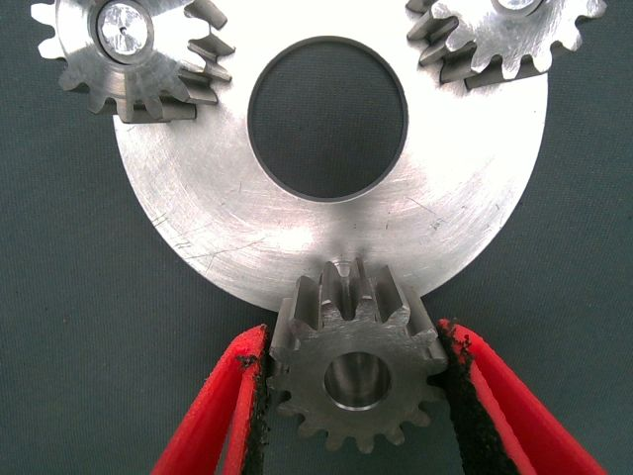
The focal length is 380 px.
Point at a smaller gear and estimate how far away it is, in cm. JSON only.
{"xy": [357, 350], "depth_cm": 8.0}
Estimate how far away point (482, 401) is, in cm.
6.8
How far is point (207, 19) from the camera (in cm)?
10.0
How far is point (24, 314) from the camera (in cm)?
14.9
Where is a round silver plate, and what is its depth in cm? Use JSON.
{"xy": [251, 235], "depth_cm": 13.1}
